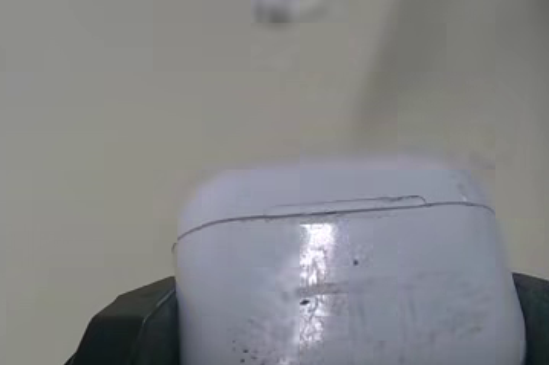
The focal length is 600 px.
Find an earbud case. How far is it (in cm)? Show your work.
Position in the image: (350, 298)
Edge pixels: (179, 310), (514, 287)
Span in pixels = √((514 − 179)² + (310 − 287)²) = 336 px
Real span ≈ 4.9 cm
Distance = focal length × real span / span in pixels = 600 × 4.9 / 336 = 8.8 cm
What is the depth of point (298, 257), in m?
0.086
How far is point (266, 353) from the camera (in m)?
0.079
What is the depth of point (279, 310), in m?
0.082
